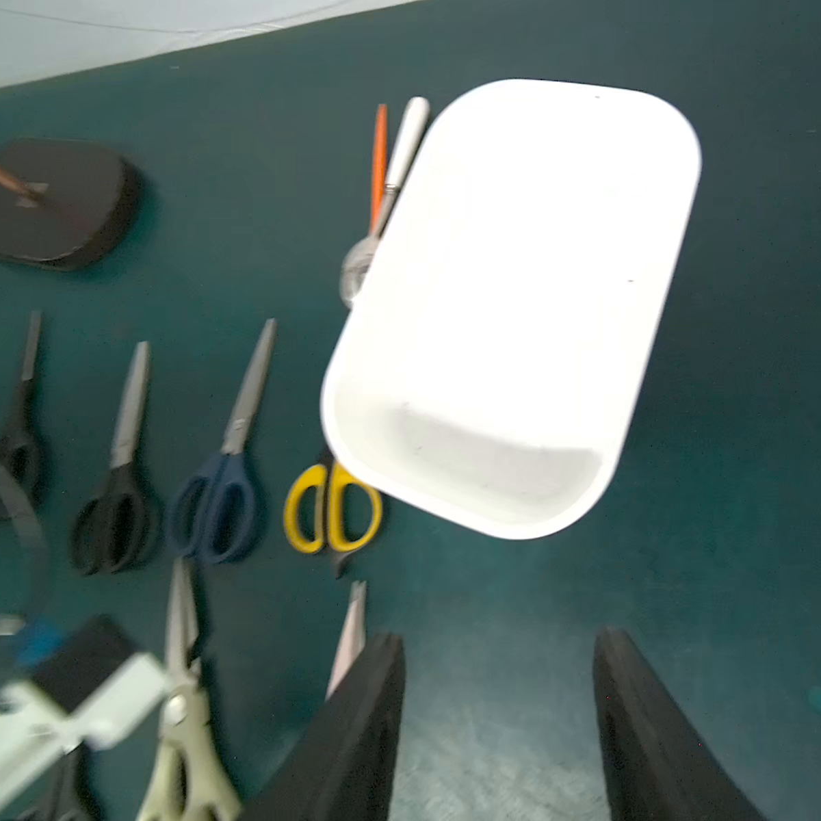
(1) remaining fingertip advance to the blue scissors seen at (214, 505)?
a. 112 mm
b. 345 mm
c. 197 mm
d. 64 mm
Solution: c
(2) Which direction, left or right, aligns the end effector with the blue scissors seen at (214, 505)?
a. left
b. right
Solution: a
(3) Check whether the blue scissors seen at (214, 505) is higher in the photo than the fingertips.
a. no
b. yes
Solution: b
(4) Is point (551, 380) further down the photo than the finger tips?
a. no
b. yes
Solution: a
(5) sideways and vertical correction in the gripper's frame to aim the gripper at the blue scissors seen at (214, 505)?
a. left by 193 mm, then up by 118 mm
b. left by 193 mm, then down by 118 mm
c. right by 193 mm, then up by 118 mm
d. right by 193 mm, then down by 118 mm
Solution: b
